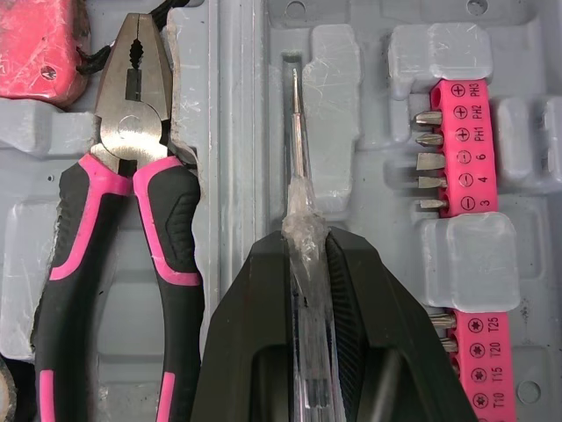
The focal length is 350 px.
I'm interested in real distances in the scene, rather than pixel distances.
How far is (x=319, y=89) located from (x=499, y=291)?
0.280 feet

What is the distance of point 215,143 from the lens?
0.380ft

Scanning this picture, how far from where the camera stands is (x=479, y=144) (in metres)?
0.11

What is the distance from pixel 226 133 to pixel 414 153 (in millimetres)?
67

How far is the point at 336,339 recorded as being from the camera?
0.267 feet

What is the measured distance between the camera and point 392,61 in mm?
118

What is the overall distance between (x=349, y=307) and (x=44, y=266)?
0.11 m

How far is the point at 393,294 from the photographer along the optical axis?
0.07m

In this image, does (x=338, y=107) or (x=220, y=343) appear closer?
(x=220, y=343)

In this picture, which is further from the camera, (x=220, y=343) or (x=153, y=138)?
(x=153, y=138)

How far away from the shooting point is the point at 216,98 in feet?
0.39

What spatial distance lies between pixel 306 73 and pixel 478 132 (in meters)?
0.06

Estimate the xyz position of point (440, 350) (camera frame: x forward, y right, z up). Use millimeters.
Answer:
(60, 28, -24)

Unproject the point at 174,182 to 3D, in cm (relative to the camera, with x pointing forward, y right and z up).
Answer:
(11.6, -3.5, 1.0)

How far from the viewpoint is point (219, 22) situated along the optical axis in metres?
0.12

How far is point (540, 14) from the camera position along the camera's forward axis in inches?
4.79

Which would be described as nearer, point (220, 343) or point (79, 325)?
point (220, 343)

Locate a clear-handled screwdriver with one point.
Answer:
(297, 133)
